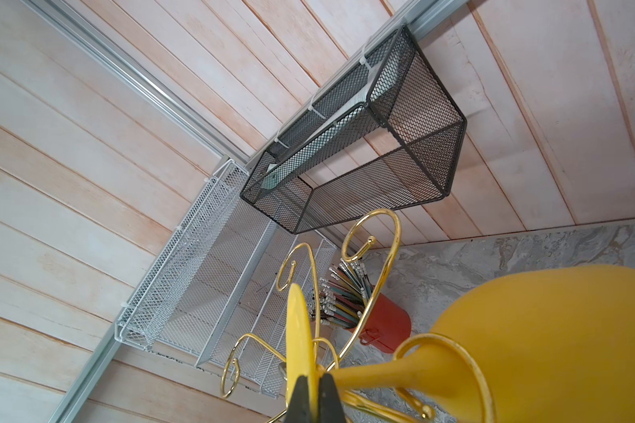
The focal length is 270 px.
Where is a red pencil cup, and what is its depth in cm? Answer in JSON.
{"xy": [386, 331], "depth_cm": 49.3}
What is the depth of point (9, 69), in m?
0.46
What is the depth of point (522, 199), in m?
0.43
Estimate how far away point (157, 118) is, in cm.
56.9
